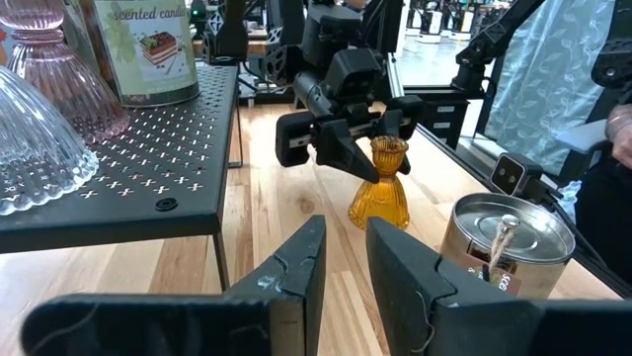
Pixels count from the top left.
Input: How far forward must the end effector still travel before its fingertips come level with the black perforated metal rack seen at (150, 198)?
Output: 4 centimetres
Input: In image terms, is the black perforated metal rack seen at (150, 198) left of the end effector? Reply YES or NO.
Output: YES
